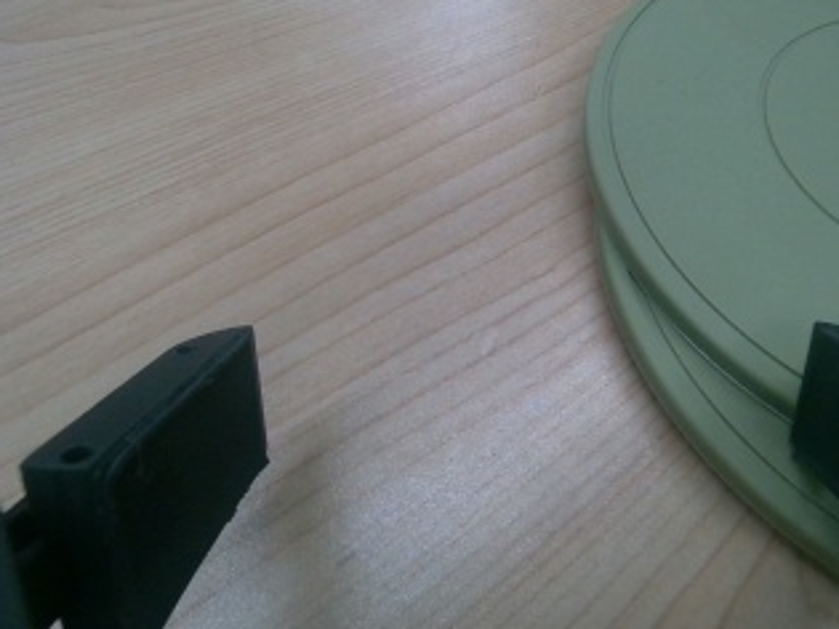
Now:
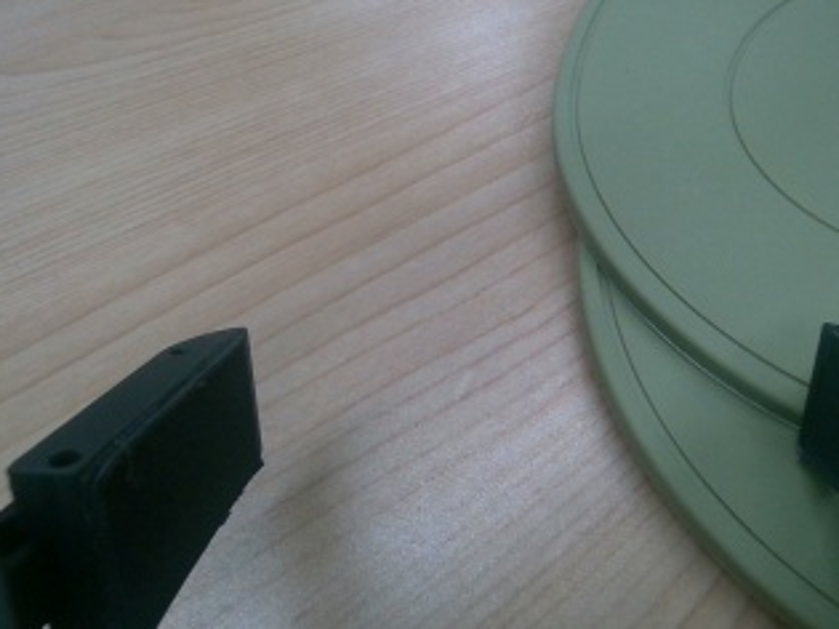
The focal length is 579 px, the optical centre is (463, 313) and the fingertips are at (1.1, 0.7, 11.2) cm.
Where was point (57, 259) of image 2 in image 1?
[72, 225]
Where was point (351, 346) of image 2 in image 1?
[376, 305]
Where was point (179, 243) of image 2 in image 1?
[198, 208]
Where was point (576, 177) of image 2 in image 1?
[604, 165]
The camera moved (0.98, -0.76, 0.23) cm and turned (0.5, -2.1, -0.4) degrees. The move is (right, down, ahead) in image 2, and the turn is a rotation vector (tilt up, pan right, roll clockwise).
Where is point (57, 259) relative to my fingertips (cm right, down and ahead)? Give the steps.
In image 1: (72, 225)
Lens distortion: small
With the camera's turn undone = (72, 225) rotated by (-0.5, 2.1, 0.4) degrees = (103, 230)
Parallax in x = 103 − 57 = 46 px
Pixels from centre = 103 − 463 = -360 px
Depth = (focal length × move right − pixels from centre × move ahead) ÷ parallax = (579 × 0.98 − (-360) × 0.23) ÷ 46 = (567.42 − (-82.8)) ÷ 46 = 650.22 ÷ 46 = 14.1 cm
Right of the camera = (x − centre x) × depth ÷ focal length = (57 − 463) × 14.1 ÷ 579 = -9.9 cm
Down from the camera = (y − centre y) × depth ÷ focal length = (259 − 313) × 14.1 ÷ 579 = -1.3 cm
From the fingertips = (right, down, depth) − fingertips = (-9.9, -1.3, 14.1) − (1.1, 0.7, 11.2) = (-11.0, -2.0, 2.9) cm
Between the fingers? no
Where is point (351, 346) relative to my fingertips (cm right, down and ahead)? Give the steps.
In image 1: (376, 305)
Lens distortion: small
With the camera's turn undone = (376, 305) rotated by (-0.5, 2.1, 0.4) degrees = (398, 310)
Parallax in x = 398 − 351 = 47 px
Pixels from centre = 398 − 463 = -65 px
Depth = (focal length × move right − pixels from centre × move ahead) ÷ parallax = (579 × 0.98 − (-65) × 0.23) ÷ 47 = (567.42 − (-14.95)) ÷ 47 = 582.37 ÷ 47 = 12.4 cm
Right of the camera = (x − centre x) × depth ÷ focal length = (351 − 463) × 12.4 ÷ 579 = -2.4 cm
Down from the camera = (y − centre y) × depth ÷ focal length = (346 − 313) × 12.4 ÷ 579 = 0.7 cm
From the fingertips = (right, down, depth) − fingertips = (-2.4, 0.7, 12.4) − (1.1, 0.7, 11.2) = (-3.5, 0.0, 1.2) cm
Between the fingers? maybe
